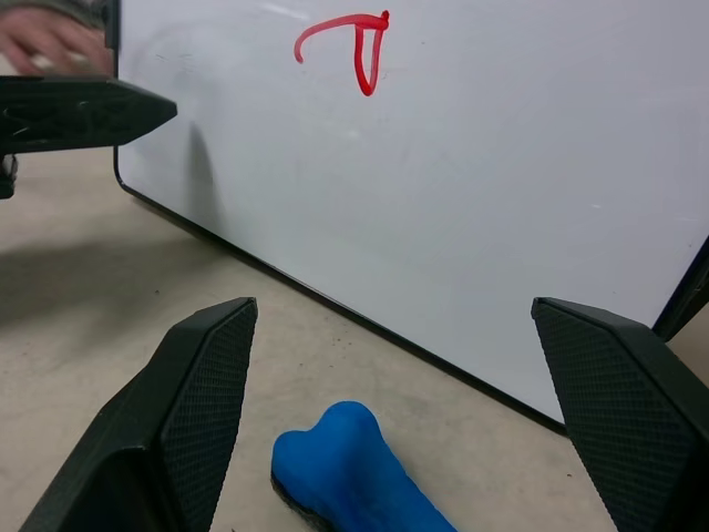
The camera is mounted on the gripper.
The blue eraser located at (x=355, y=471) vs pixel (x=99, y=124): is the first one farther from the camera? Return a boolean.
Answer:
False
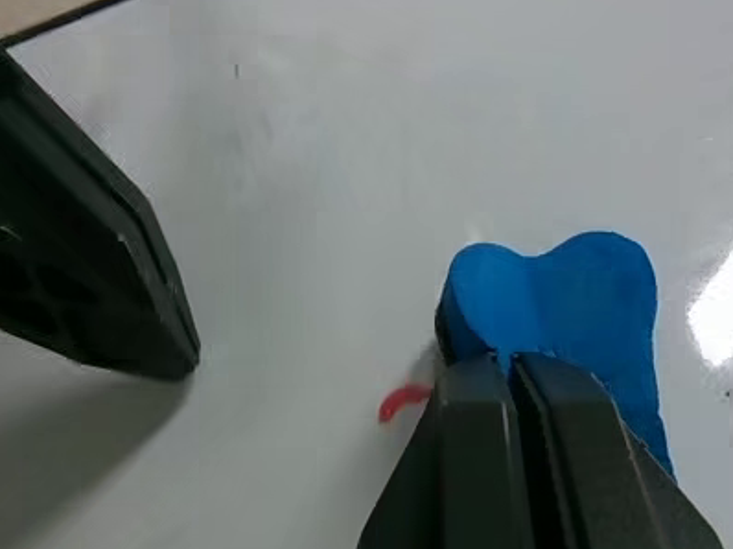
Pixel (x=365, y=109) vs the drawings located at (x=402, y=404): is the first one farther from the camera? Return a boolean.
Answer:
True
